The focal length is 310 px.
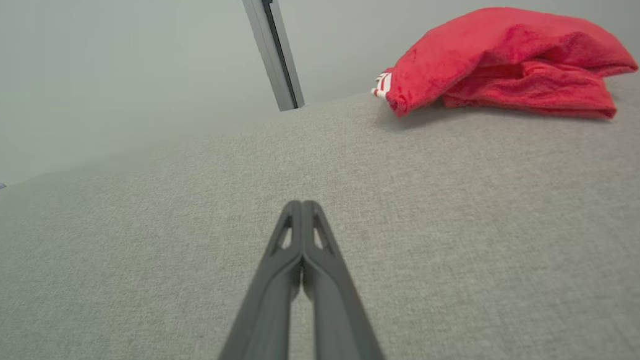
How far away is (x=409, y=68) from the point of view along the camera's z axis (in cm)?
30.7

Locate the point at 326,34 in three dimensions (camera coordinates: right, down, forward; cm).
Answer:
(1.2, -30.3, 64.1)

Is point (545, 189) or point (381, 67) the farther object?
point (381, 67)

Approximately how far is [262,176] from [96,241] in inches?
6.37

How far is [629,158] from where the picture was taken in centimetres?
20.9

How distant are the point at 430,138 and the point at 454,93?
0.179 ft

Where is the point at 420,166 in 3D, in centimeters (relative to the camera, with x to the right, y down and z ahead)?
(7.9, -1.1, 24.4)

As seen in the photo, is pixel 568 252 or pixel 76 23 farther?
pixel 76 23

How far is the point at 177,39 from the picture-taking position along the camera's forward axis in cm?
64.0

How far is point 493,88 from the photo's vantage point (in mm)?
274

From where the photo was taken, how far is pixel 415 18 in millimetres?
621

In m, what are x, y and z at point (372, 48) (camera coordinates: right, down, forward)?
(0.111, -0.279, 0.657)

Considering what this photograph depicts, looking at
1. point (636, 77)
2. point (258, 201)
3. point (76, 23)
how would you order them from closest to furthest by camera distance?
1. point (258, 201)
2. point (636, 77)
3. point (76, 23)

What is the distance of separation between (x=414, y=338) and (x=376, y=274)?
0.040m

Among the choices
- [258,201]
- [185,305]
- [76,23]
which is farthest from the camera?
[76,23]

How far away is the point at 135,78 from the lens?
689mm

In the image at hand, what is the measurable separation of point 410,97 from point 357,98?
0.136m

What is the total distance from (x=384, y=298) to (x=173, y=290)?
14.0 cm

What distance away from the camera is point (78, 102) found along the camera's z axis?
0.727 meters

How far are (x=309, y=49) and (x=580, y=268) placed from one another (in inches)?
24.36

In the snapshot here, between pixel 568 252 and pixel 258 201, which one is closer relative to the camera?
pixel 568 252

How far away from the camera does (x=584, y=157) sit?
217mm

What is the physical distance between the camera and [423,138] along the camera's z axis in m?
0.276
